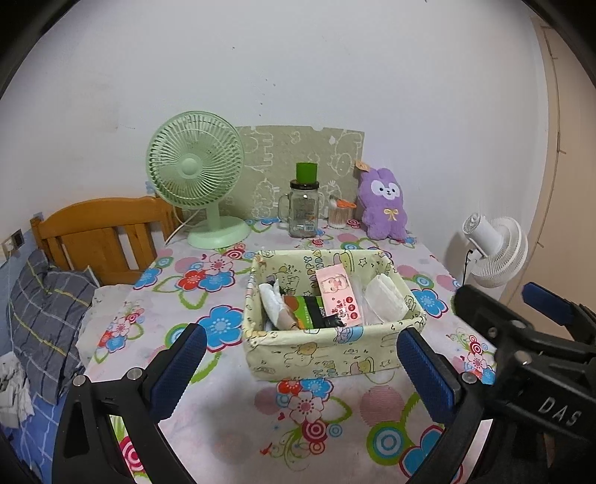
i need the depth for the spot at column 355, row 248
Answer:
55.2 cm.
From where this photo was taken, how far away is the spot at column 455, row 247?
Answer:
81.9 cm.
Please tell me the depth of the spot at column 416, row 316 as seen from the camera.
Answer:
23.1 cm.
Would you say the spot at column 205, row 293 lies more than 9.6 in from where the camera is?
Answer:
Yes.
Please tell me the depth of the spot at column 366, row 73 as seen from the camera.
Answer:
48.0 cm.
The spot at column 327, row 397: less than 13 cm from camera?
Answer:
No.
